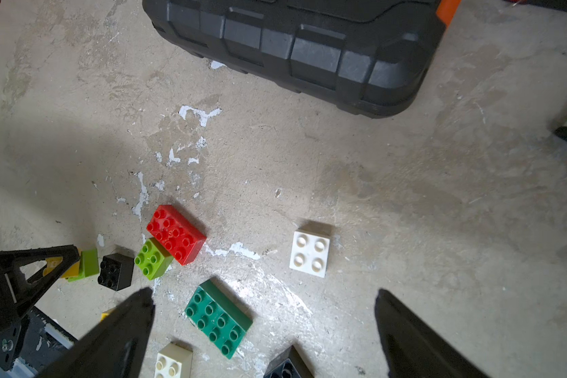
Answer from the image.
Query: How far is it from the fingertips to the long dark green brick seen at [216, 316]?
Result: The long dark green brick seen at [216, 316] sits 0.163 metres from the gripper's fingertips.
